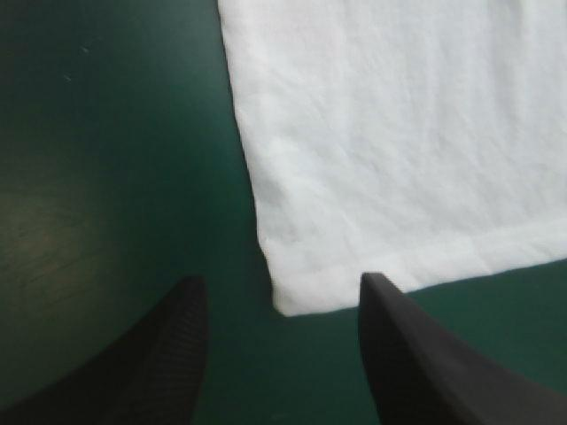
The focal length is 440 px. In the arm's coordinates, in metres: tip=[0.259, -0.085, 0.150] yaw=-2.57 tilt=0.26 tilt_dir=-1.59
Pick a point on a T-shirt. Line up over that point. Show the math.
T-shirt: pixel (399, 133)
Where the gripper would land: (259, 239)
Offset right in the picture ≈ 0.063 m
Offset up in the picture ≈ 0.045 m
Picture right, in the arm's axes = (cos(yaw), sin(yaw)) = (cos(-2.57), sin(-2.57)) = (-0.841, -0.541)
Picture up, in the arm's axes = (-sin(yaw), cos(yaw)) = (0.541, -0.841)
Move = offset right × picture right + offset up × picture up = 0.063 × (-0.841, -0.541) + 0.045 × (0.541, -0.841) = (-0.029, -0.072) m
Target = tip + move = (0.259, -0.085) + (-0.029, -0.072) = (0.230, -0.157) m
Distance to move = √((-0.029)² + (-0.072)²) = 0.078 m
Lined up before moving (within 0.02 m)? 0.078 ≥ 0.02, so no
